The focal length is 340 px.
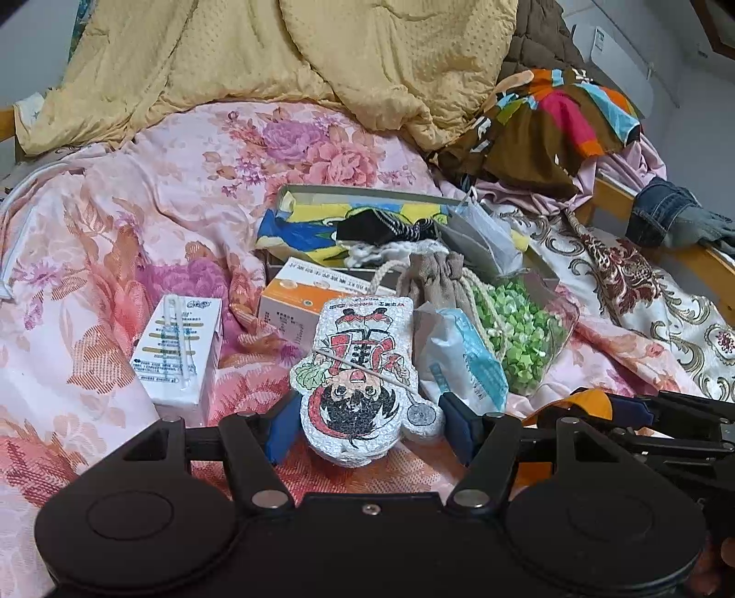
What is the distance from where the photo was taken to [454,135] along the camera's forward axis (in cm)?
69.1

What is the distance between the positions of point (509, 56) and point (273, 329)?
2.907 ft

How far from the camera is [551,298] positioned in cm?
32.9

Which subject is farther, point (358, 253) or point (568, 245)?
point (568, 245)

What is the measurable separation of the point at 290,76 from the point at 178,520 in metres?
0.78

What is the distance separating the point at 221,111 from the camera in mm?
533

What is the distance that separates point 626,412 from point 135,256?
1.249 ft

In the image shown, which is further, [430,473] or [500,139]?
[500,139]

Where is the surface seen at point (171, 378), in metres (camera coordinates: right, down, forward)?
(-0.116, 0.035, 0.172)

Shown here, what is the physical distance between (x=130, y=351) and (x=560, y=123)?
770 mm

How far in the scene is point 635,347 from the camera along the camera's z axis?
328 millimetres

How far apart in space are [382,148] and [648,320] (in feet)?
1.94

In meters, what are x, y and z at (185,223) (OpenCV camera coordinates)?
(-0.236, -0.119, 0.378)

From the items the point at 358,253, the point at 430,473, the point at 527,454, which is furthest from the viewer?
the point at 358,253

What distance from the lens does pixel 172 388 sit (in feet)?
0.55

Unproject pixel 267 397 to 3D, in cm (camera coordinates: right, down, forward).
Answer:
(-6.7, 5.1, 21.0)

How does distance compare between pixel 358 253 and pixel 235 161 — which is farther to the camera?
pixel 235 161

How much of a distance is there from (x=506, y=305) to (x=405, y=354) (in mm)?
203

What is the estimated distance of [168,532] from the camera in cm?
4.4

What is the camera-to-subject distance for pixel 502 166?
590 millimetres

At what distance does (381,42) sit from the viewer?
74.1 centimetres

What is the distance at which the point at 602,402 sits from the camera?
0.16 metres

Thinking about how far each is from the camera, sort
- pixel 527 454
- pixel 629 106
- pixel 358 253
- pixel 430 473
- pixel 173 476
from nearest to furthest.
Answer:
pixel 173 476, pixel 527 454, pixel 430 473, pixel 358 253, pixel 629 106
